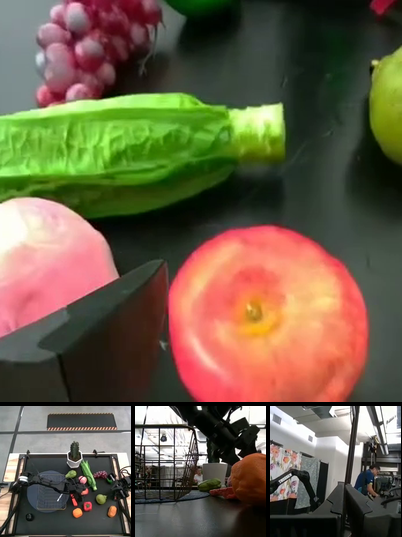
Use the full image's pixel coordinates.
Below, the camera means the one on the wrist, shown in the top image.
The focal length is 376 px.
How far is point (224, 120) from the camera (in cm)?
18.8
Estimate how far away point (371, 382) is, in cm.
16.5
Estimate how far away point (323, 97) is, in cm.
25.3
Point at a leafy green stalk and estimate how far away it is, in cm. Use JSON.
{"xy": [72, 156], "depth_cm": 18.1}
